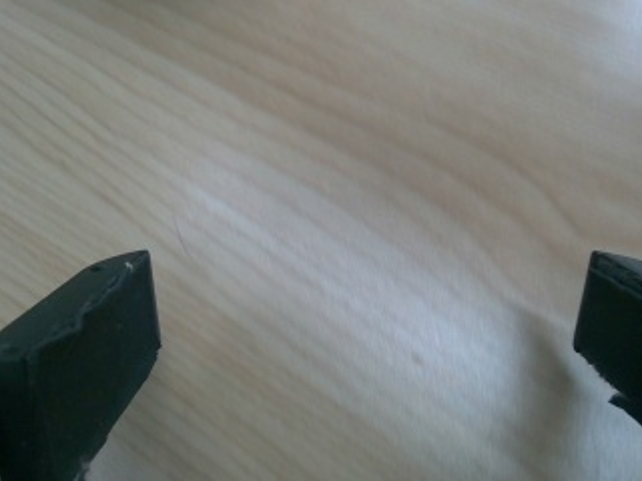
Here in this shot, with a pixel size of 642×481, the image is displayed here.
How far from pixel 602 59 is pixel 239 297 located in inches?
5.65

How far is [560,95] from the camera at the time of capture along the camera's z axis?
0.14 m

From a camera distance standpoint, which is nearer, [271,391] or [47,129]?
[271,391]

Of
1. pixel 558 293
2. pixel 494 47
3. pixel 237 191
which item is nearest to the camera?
pixel 558 293

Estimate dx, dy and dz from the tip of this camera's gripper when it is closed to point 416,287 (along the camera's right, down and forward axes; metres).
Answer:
(0.015, 0.004, 0.001)

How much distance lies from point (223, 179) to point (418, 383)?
8.1cm

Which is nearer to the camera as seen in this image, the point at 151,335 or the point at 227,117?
the point at 151,335

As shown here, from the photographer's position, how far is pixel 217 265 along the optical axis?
0.12 m

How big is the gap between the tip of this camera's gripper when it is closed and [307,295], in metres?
0.01

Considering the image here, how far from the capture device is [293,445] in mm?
99

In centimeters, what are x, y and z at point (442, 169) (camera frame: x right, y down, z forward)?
(3.6, -2.1, 13.0)

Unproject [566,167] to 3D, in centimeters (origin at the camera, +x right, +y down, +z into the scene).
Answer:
(7.3, -2.2, 12.7)

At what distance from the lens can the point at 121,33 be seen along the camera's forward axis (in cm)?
17.0

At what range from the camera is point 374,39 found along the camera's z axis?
0.16 meters

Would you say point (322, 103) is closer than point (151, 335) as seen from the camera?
No

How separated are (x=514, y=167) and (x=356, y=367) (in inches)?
2.97

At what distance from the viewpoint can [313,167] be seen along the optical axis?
0.439 ft

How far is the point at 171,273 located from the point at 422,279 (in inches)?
2.69

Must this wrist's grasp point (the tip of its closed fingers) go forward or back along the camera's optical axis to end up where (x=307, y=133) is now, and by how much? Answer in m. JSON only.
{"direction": "forward", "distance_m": 0.028}

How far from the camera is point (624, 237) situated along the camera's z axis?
116 mm

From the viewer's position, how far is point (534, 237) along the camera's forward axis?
0.386 ft

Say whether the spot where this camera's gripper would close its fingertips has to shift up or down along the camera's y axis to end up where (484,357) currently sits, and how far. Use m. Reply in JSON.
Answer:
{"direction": "down", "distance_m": 0.020}

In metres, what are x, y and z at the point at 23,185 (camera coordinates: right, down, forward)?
(-0.095, -0.018, 0.139)

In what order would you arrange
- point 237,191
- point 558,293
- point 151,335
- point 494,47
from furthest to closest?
1. point 494,47
2. point 237,191
3. point 558,293
4. point 151,335

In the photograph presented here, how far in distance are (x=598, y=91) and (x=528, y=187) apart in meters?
0.05

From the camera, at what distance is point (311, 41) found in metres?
0.16

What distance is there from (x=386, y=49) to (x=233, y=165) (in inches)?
2.77
